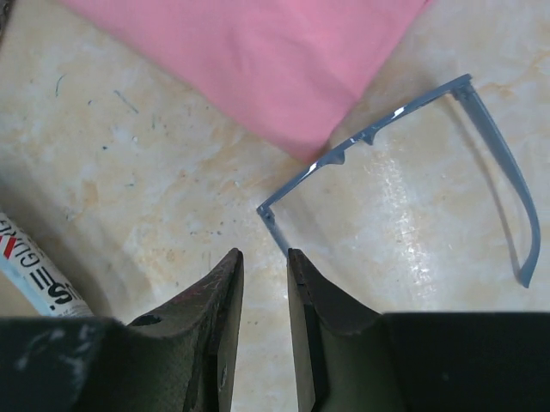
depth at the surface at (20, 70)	10 in.
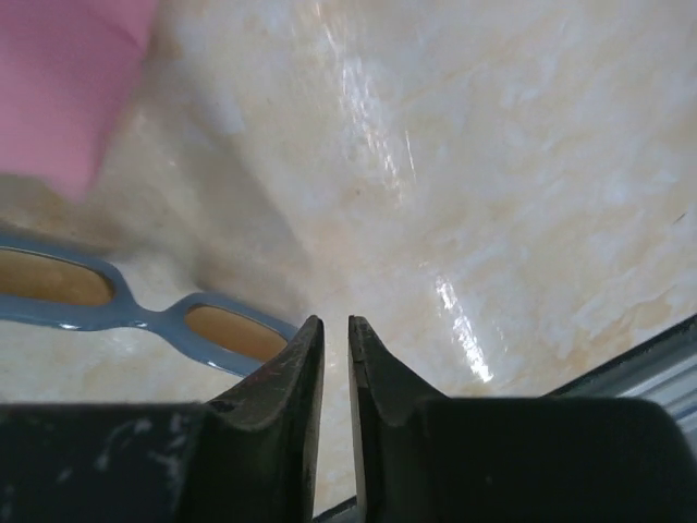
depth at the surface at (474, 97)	7 in.
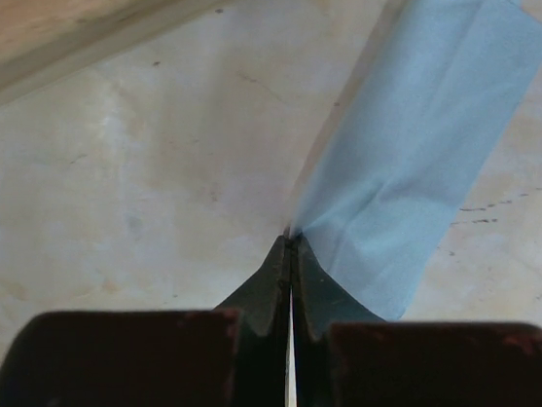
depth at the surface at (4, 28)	3 in.
